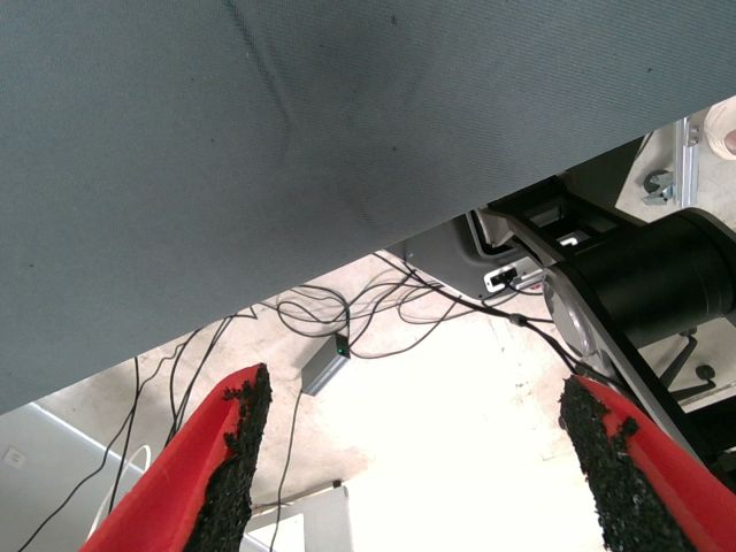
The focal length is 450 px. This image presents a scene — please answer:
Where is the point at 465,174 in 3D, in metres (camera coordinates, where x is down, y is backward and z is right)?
(-0.045, -0.189, 0.038)

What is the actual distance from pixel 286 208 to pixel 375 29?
75mm

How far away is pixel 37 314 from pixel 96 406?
1.461m

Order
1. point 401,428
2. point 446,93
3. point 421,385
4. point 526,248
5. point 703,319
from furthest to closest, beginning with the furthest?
point 401,428 → point 421,385 → point 526,248 → point 703,319 → point 446,93

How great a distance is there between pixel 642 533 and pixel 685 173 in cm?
135.8

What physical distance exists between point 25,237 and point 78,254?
0.019 m

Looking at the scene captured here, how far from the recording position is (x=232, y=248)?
192 mm

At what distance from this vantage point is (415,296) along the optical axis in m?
1.355

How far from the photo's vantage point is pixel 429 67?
0.162 meters

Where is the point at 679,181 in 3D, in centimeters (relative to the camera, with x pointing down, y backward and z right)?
(-26.2, -116.8, 80.1)

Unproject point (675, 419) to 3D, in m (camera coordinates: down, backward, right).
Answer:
(0.113, -0.359, 0.244)

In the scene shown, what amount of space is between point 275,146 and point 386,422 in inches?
64.20

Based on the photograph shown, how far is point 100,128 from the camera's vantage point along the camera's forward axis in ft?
0.508

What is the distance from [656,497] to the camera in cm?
6.6

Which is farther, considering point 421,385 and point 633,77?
point 421,385

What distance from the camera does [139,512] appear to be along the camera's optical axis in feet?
0.197

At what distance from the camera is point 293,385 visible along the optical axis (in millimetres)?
1500

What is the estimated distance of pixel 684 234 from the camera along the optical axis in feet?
1.503

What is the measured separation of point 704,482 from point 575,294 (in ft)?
1.407

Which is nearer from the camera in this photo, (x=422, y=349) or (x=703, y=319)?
(x=703, y=319)

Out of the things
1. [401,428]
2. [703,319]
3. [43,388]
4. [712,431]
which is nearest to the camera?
[43,388]

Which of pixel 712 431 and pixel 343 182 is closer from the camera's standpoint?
pixel 343 182

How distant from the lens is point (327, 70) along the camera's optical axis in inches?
6.16
